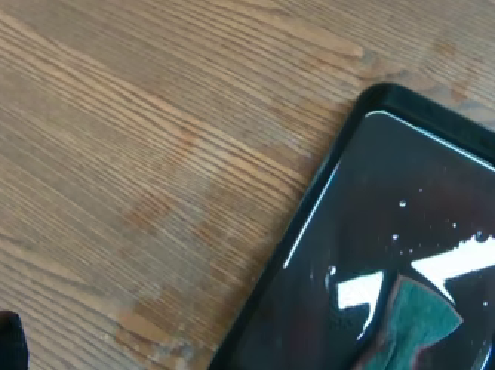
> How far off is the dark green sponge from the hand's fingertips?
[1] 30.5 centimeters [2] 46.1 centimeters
[1]
